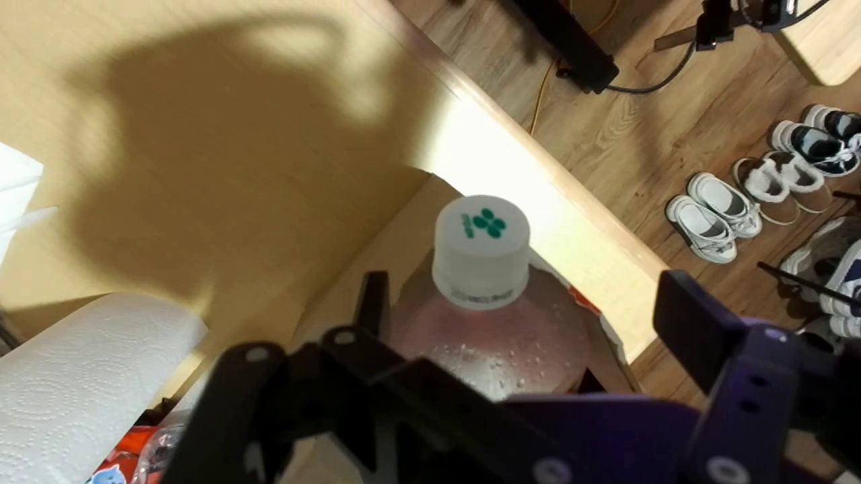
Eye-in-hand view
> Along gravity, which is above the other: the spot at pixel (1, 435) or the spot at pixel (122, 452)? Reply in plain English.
Of the spot at pixel (1, 435) and the spot at pixel (122, 452), the spot at pixel (1, 435) is higher.
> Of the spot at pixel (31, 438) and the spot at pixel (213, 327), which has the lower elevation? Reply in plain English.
The one that's lower is the spot at pixel (213, 327).
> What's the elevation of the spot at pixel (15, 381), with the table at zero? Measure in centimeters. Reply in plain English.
Measured up from the table, the spot at pixel (15, 381) is at 19.0 centimetres.
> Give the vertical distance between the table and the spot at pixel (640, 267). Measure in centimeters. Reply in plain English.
Relative to the table, the height of the spot at pixel (640, 267) is 0.0 centimetres.
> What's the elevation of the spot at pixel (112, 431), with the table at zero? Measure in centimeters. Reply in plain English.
Relative to the table, the height of the spot at pixel (112, 431) is 18.7 centimetres.
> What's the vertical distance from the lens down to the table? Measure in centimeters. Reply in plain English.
The camera is 53.2 centimetres above the table.
